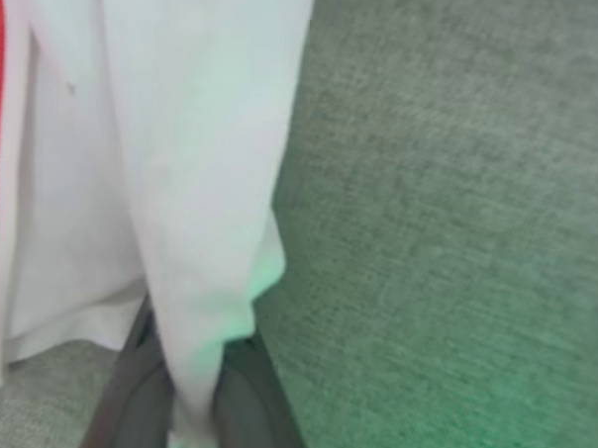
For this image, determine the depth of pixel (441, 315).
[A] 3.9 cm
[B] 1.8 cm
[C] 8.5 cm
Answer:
[C] 8.5 cm
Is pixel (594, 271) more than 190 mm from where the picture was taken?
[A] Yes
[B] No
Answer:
[B] No
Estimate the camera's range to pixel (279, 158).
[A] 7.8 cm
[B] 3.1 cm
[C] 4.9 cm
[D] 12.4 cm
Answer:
[A] 7.8 cm
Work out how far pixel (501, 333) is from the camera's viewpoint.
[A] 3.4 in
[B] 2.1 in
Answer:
[A] 3.4 in
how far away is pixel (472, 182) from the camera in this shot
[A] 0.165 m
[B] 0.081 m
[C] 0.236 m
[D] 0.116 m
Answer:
[B] 0.081 m
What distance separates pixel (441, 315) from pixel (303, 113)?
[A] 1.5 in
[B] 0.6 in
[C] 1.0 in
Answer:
[A] 1.5 in
